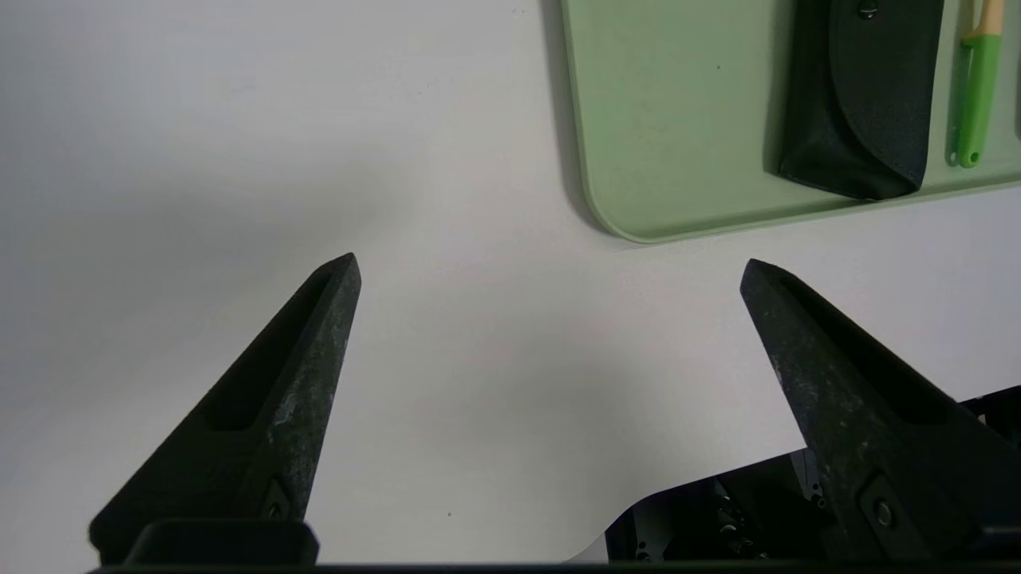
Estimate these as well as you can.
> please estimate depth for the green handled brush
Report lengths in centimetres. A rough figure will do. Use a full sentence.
The photo places the green handled brush at a depth of 30 centimeters.
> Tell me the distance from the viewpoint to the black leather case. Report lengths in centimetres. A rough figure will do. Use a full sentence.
The camera sees the black leather case at a depth of 26 centimeters.
